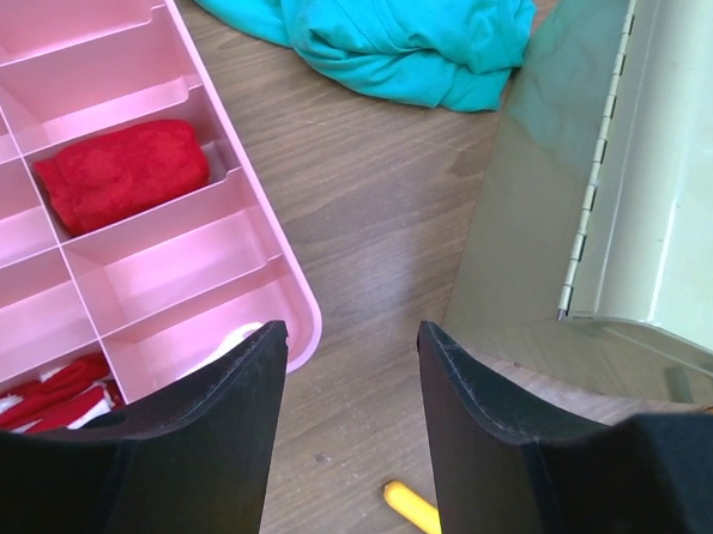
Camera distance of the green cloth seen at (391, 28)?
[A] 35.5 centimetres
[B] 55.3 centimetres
[A]
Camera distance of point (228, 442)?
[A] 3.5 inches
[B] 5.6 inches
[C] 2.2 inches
[A]
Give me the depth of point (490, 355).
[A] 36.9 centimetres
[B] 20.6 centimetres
[A]
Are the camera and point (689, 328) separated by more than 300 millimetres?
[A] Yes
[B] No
[B]
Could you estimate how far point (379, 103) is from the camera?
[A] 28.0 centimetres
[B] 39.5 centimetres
[B]
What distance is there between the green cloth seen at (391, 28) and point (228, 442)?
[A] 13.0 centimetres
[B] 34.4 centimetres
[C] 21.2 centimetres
[B]
